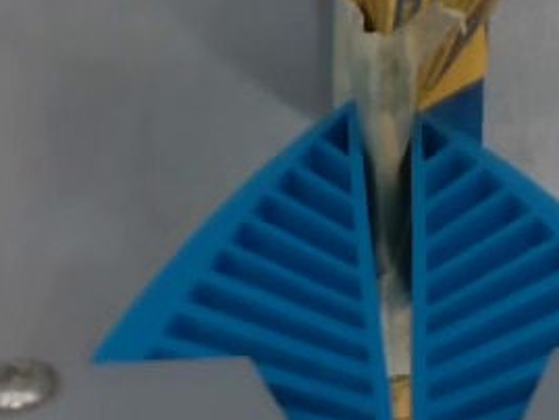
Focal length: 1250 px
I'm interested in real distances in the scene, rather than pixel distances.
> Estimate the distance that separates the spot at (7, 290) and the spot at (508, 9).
About 10.5 centimeters
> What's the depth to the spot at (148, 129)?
About 22.0 centimeters
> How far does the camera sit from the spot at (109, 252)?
About 23.2 centimeters
